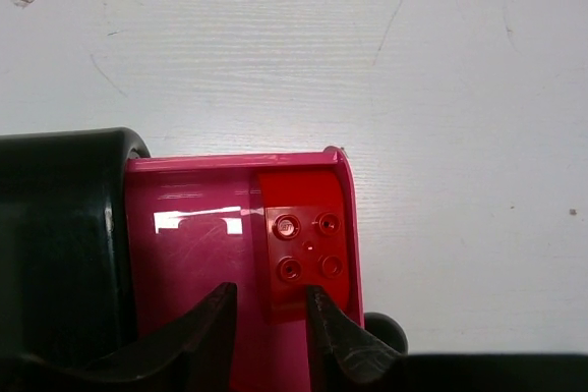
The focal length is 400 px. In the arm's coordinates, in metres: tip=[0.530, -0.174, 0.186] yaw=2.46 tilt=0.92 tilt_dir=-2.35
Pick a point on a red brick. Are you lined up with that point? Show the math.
Red brick: at (307, 240)
Going straight down, the gripper lands at: (269, 292)
Error right in the picture ≈ 0.014 m
Error up in the picture ≈ 0.021 m
Picture right, in the arm's axes = (cos(yaw), sin(yaw)) = (cos(2.46), sin(2.46)) = (-0.777, 0.630)
Picture up, in the arm's axes = (-sin(yaw), cos(yaw)) = (-0.630, -0.777)
Move = error right · picture right + error up · picture up = 0.014 · (-0.777, 0.630) + 0.021 · (-0.630, -0.777) = (-0.024, -0.007) m
Goal = tip + move = (0.530, -0.174) + (-0.024, -0.007) = (0.506, -0.181) m
Length of the move = √((-0.024)² + (-0.007)²) = 0.025 m
Lined up (within 0.02 m)? 0.025 ≥ 0.02, so no
